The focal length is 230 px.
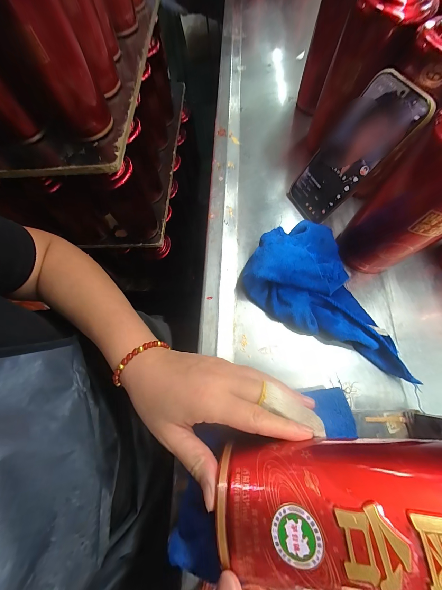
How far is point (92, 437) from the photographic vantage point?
219 mm

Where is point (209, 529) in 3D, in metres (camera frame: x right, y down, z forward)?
(-0.010, 0.184, 0.193)

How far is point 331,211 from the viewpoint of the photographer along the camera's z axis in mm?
307

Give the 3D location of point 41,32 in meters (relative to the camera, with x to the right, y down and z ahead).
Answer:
(-0.186, -0.273, 0.221)

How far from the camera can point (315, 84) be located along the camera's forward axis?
0.375m

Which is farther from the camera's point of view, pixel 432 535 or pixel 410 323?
pixel 410 323

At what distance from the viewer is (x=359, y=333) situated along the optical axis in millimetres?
261

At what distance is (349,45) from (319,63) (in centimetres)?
13.0

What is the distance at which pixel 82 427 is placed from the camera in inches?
8.28

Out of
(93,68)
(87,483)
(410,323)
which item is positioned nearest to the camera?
(87,483)

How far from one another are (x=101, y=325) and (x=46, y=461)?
4.48 inches

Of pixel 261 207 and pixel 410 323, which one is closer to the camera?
pixel 410 323

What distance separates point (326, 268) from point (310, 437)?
167 mm

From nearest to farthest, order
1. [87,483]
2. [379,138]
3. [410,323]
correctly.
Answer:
[87,483] → [379,138] → [410,323]

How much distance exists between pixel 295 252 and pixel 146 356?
198mm

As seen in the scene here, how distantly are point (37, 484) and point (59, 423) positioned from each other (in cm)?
4.0

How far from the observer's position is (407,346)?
0.912 feet

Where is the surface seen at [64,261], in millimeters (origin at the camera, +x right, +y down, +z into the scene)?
(-190, -43, 272)

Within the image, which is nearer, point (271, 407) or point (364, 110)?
point (271, 407)

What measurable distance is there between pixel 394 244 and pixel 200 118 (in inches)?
26.80

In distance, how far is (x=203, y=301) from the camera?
0.297m

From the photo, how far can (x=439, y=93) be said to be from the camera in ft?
0.696

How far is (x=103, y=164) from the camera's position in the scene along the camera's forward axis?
308mm
